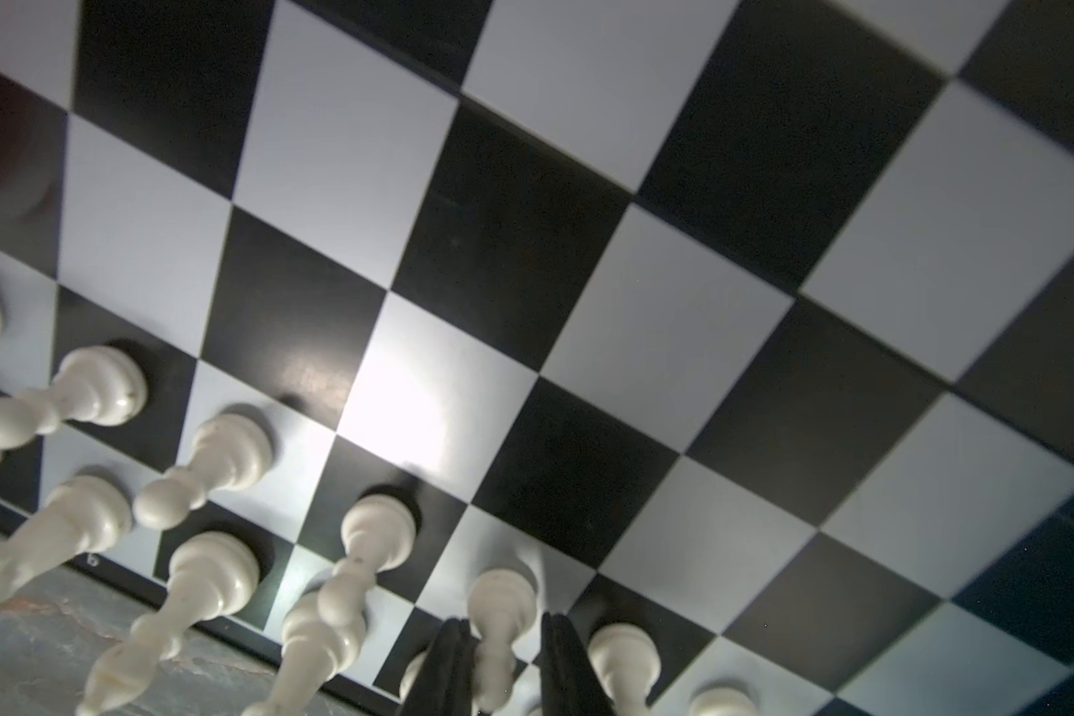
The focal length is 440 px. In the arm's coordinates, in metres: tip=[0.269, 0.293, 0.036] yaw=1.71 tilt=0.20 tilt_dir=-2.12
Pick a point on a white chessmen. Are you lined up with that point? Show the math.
White chessmen: pixel (81, 521)
Where the gripper would land: (497, 638)
Offset right in the image ≈ -0.094 m
Offset up in the image ≈ 0.019 m
Image right, in the arm's axes = (cos(yaw), sin(yaw)) = (cos(1.71), sin(1.71)) = (-0.139, 0.990)
Image up, in the arm's axes = (-sin(yaw), cos(yaw)) = (-0.990, -0.139)
Move = offset right × image right + offset up × image up = -0.094 × (-0.139, 0.990) + 0.019 × (-0.990, -0.139) = (-0.006, -0.096) m
Goal = tip + move = (0.269, 0.293) + (-0.006, -0.096) = (0.263, 0.197) m
Length of the move = √((-0.006)² + (-0.096)²) = 0.096 m
Lined up (within 0.02 m)? 0.096 ≥ 0.02, so no
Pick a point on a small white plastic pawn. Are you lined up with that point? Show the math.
Small white plastic pawn: pixel (379, 526)
Where the gripper would land: (497, 638)
Offset right in the image ≈ -0.025 m
Offset up in the image ≈ 0.023 m
Image right, in the arm's axes = (cos(yaw), sin(yaw)) = (cos(1.71), sin(1.71)) = (-0.139, 0.990)
Image up, in the arm's axes = (-sin(yaw), cos(yaw)) = (-0.990, -0.139)
Move = offset right × image right + offset up × image up = -0.025 × (-0.139, 0.990) + 0.023 × (-0.990, -0.139) = (-0.019, -0.028) m
Goal = tip + move = (0.269, 0.293) + (-0.019, -0.028) = (0.250, 0.265) m
Length of the move = √((-0.019)² + (-0.028)²) = 0.034 m
Lined up (within 0.02 m)? 0.034 ≥ 0.02, so no
